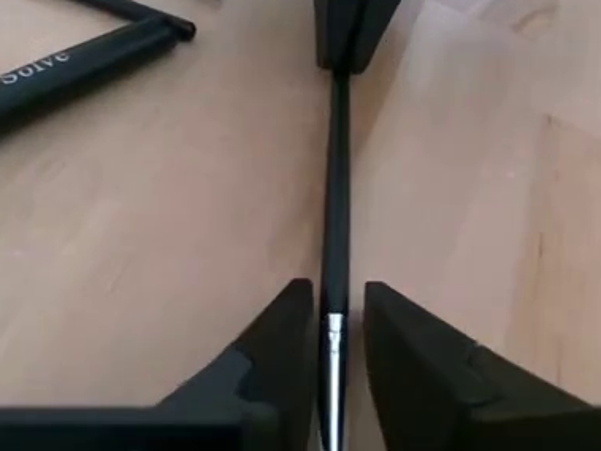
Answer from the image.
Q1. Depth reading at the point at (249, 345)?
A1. Roughly 75 millimeters

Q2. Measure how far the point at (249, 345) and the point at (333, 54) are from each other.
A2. Roughly 74 millimeters

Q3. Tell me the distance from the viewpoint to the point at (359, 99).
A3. Roughly 122 millimeters

